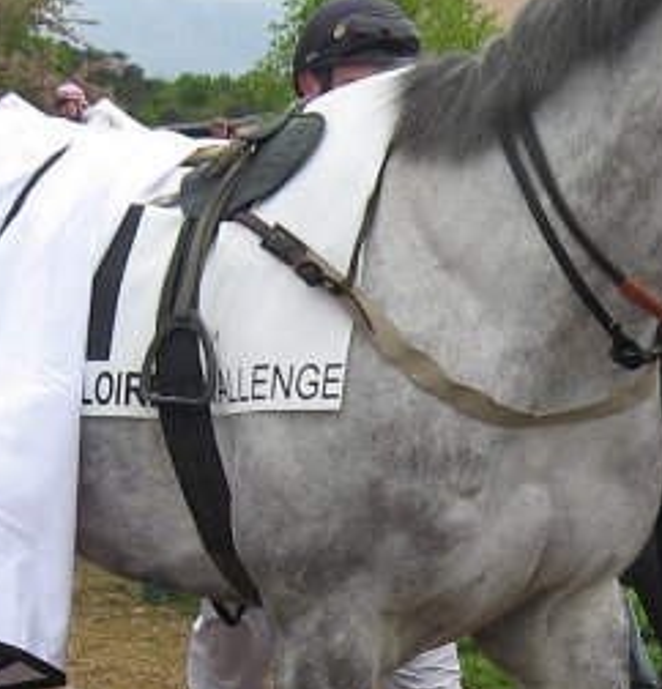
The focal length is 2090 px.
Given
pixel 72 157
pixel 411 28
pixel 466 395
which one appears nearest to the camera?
pixel 466 395

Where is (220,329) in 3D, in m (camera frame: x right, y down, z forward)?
(-0.19, -0.03, 3.70)

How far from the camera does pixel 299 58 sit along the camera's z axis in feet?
16.7

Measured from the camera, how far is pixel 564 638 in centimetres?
373

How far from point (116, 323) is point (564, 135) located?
0.91 meters

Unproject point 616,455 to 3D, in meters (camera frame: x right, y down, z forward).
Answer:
(0.49, 0.19, 3.59)

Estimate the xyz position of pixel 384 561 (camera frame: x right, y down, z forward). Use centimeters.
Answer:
(9, 36, 349)

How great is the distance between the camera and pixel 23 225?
4023 millimetres

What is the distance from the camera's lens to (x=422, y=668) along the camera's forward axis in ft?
15.2

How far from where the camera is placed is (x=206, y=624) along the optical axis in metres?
4.98

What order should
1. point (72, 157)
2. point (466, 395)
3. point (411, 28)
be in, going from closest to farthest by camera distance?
1. point (466, 395)
2. point (72, 157)
3. point (411, 28)

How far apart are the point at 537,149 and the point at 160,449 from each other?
89 centimetres

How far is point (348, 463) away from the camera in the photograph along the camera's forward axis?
348 centimetres

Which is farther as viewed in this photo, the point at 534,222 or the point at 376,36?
the point at 376,36

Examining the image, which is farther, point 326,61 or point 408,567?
point 326,61

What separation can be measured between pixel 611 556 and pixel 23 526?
1050 mm

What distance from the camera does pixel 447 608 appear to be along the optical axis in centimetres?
353

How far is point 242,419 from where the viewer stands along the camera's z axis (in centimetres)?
363

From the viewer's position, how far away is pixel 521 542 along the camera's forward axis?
3498 millimetres

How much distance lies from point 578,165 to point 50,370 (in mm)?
1031

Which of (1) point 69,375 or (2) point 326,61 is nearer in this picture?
(1) point 69,375

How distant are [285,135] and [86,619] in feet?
17.3

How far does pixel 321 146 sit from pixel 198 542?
2.48 ft
